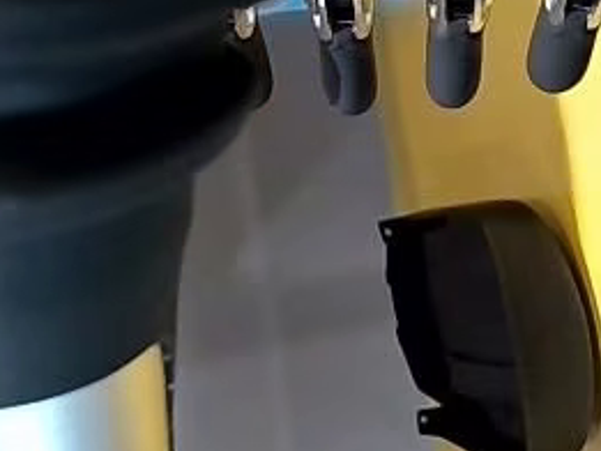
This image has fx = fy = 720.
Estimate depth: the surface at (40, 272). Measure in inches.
2.6 in
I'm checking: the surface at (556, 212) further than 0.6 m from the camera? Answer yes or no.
no
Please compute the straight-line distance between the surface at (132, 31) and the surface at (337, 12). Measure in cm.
10.8 cm
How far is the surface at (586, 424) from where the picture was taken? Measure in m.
0.308 m
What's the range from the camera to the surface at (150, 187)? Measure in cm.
6.3 cm
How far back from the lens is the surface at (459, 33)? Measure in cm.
16.0 cm
